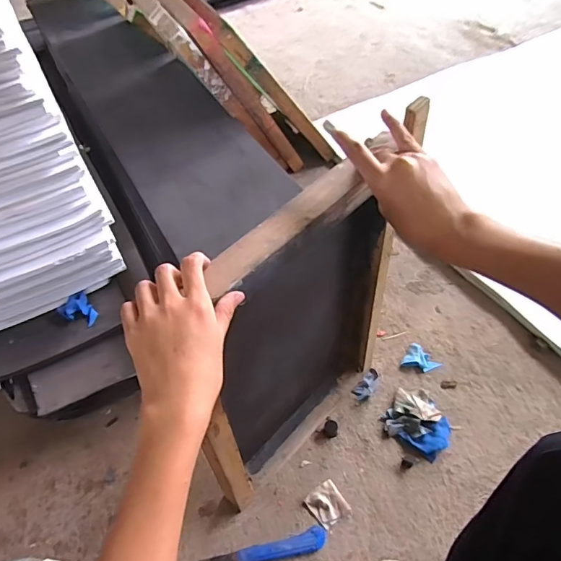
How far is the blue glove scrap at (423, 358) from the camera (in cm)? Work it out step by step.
Edge pixels: (407, 348), (440, 367)
Physical size: about 7.2 cm
Apparent size = sqrt((440 - 407)^2 + (367 - 348)^2) = 38 px
Focal length: about 440 px
Depth = focal length * physical size / apparent size = 440 * 7.2 / 38 = 83.4 cm
